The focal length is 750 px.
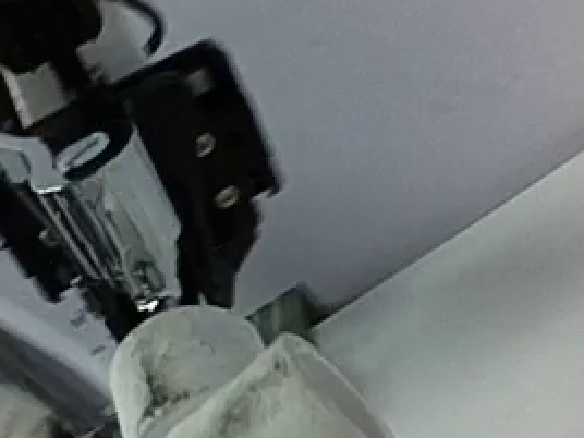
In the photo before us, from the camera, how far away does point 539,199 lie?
0.666 metres

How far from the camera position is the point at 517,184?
28.08 inches

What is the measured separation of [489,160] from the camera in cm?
70.0

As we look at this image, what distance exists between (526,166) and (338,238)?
0.198m

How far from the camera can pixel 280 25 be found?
0.631 meters

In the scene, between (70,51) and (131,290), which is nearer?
(131,290)

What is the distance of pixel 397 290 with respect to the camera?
71.7 centimetres

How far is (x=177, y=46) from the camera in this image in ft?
2.095

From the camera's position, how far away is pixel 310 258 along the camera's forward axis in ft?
2.480

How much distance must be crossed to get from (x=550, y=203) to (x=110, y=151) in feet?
1.717

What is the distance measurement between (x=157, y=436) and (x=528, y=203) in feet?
1.905

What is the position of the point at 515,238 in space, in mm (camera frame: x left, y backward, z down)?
(-200, -653, 17)

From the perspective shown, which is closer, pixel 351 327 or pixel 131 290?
pixel 131 290

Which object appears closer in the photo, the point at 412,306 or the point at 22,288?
the point at 22,288

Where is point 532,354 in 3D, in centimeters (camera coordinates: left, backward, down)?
(-18.2, -54.4, 10.3)

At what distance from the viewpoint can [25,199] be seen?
0.235 metres

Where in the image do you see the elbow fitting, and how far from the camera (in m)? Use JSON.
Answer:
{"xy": [256, 434], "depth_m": 0.137}

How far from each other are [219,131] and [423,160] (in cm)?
45.9
